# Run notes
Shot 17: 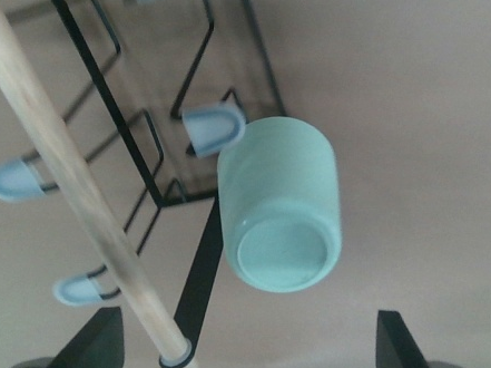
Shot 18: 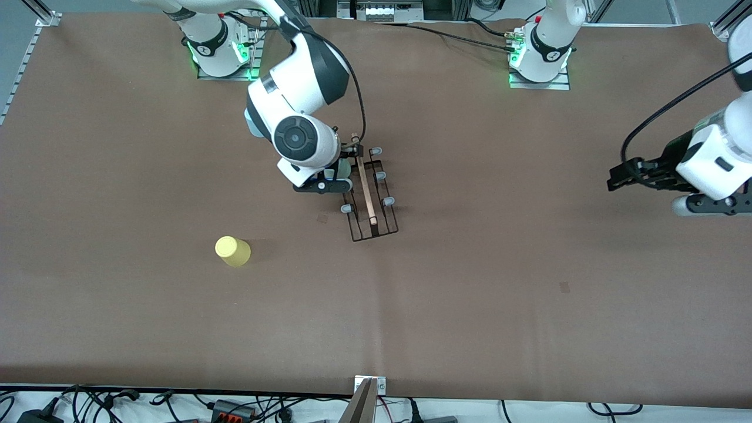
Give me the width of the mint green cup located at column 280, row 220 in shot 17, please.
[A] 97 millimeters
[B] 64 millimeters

[B] 64 millimeters

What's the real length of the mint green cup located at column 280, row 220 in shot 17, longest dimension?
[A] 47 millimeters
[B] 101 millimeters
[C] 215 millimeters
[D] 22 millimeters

[B] 101 millimeters

